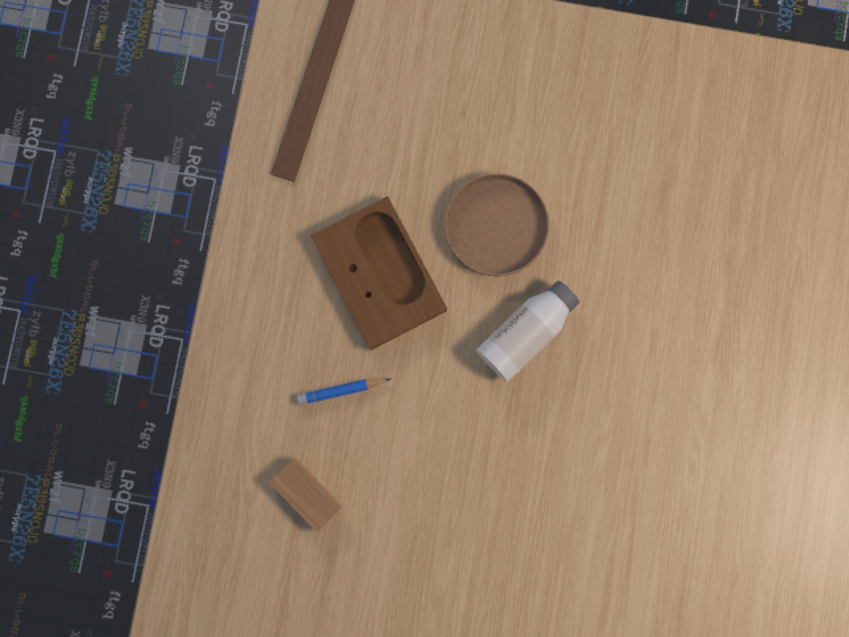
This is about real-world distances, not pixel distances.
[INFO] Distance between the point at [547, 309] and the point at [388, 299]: 5.9 in
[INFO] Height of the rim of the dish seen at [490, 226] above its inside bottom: 0.5 in
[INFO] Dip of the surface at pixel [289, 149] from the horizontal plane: 0 deg
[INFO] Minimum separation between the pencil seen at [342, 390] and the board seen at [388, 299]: 1.1 in
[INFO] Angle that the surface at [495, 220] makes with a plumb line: 90 deg
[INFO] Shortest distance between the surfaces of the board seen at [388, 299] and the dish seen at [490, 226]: 1.2 in
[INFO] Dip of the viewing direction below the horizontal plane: 83 deg
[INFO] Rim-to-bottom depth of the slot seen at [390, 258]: 0.7 in
